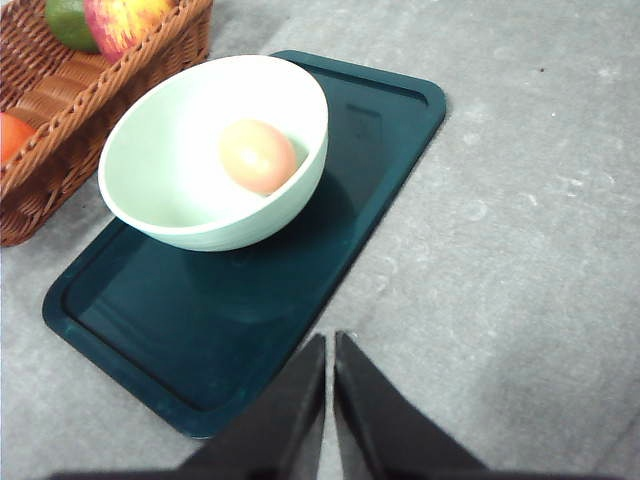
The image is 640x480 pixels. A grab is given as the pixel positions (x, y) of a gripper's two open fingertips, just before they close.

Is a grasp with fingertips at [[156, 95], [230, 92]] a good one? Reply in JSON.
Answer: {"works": false, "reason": "finger_hits_object"}

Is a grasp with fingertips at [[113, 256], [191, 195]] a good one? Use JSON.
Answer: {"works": true}

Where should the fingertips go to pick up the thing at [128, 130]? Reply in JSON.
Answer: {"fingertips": [[284, 164], [365, 168]]}

